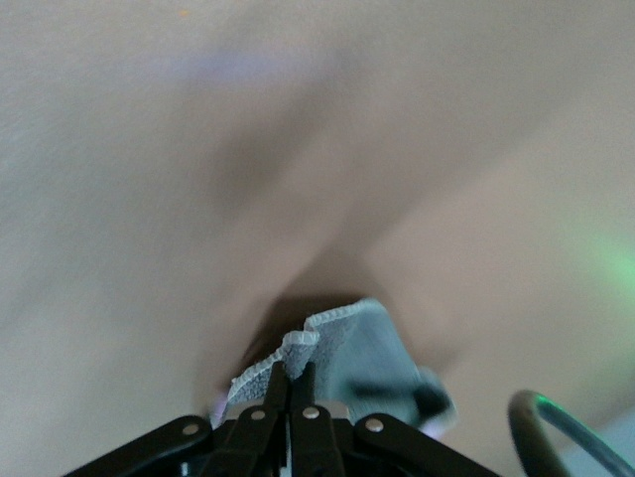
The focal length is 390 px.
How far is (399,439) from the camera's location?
0.333ft

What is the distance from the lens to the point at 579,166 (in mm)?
197

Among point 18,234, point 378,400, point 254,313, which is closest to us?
point 18,234

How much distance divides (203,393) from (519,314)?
0.710 ft

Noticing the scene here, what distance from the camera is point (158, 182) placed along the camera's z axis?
146 millimetres

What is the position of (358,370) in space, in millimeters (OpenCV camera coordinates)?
(22, 72, 214)

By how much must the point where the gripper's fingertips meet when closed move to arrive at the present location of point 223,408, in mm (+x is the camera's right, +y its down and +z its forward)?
(-51, 48, 80)

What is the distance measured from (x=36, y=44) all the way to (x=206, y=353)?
15.5 centimetres

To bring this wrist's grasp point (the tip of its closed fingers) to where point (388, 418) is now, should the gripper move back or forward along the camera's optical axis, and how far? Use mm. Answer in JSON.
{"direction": "back", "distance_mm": 53}

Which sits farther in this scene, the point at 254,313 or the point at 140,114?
the point at 254,313

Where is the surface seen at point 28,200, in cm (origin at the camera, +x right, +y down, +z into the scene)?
(-10.6, -1.4, 13.8)

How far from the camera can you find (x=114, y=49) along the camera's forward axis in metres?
0.118

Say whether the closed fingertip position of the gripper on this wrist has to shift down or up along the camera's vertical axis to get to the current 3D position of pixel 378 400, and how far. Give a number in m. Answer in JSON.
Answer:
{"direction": "down", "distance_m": 0.035}

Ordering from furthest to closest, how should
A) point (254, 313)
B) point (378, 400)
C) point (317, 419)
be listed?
point (378, 400)
point (254, 313)
point (317, 419)

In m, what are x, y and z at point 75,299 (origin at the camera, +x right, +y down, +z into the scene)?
(-0.108, 0.026, 0.168)

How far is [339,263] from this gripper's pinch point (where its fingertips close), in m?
0.061

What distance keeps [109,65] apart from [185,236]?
0.227 ft

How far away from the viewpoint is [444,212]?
0.632 ft

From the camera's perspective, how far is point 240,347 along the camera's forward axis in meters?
0.213

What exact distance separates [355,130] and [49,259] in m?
0.134

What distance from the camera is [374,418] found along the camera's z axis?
0.361 feet

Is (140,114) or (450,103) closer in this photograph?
(140,114)

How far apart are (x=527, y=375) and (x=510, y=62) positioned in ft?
0.907

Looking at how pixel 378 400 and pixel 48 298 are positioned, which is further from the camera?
pixel 378 400

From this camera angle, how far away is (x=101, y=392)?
20.5 centimetres

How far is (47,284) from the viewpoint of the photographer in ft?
0.524

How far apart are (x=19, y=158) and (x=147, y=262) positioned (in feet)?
0.194
